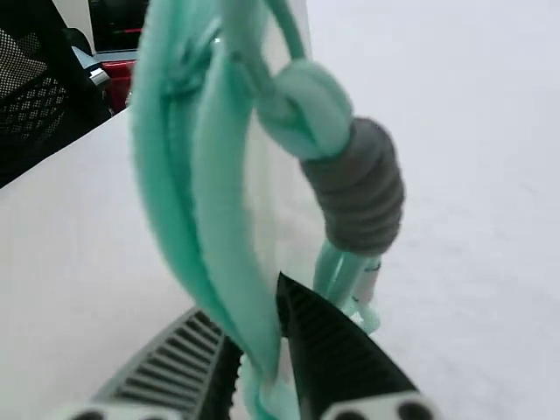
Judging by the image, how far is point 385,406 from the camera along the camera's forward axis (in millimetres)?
75

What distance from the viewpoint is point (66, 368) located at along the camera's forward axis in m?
0.259

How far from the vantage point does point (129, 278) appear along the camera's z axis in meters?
0.294

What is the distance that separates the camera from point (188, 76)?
0.075 m

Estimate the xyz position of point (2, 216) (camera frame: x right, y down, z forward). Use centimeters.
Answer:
(-25.6, 0.5, 36.5)

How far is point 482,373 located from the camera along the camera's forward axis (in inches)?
8.47

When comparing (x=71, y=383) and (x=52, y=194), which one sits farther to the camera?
(x=52, y=194)

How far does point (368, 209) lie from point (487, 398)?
169 millimetres

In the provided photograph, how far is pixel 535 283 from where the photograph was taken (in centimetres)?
24.1

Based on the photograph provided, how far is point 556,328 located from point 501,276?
40 millimetres

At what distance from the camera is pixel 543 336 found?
221 millimetres

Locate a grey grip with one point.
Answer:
(355,188)

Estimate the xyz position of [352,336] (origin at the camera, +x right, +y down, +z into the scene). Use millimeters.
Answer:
(18, 32, 101)

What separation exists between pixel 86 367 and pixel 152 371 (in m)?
0.206

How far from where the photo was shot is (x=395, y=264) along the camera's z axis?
0.264 m

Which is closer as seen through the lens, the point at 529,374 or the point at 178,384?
the point at 178,384

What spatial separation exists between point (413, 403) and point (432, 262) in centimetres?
20.0

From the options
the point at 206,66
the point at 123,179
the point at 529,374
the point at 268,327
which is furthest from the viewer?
the point at 123,179
